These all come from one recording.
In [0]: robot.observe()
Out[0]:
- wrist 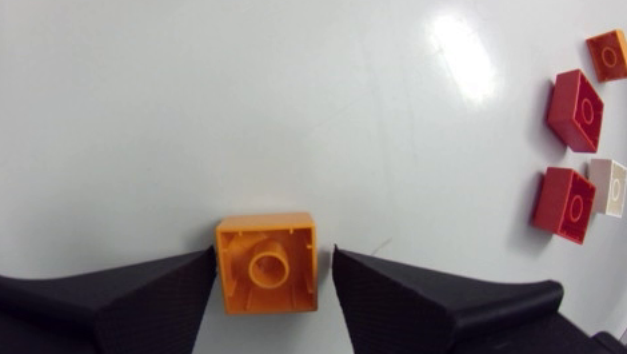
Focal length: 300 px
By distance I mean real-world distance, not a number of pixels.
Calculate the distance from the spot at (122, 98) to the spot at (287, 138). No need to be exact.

0.07 m

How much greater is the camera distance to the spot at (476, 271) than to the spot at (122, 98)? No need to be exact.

0.02 m

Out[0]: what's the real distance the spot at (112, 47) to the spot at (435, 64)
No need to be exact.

0.14 m

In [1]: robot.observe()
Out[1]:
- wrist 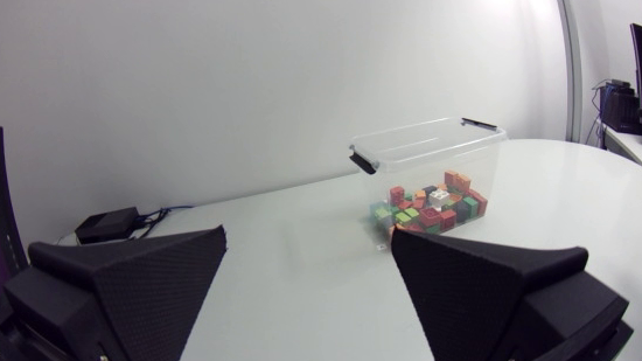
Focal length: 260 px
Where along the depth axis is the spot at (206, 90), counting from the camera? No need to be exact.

0.68 m

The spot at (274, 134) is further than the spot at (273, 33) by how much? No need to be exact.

0.11 m

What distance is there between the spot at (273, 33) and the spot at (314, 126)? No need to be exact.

0.30 m

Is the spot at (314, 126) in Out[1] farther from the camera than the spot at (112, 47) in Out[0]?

yes

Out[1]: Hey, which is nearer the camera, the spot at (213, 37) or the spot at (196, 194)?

the spot at (213, 37)

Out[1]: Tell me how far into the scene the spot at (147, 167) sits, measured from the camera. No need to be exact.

0.72 m

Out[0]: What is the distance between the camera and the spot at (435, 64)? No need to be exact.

0.12 m

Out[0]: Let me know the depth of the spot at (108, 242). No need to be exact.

0.11 m

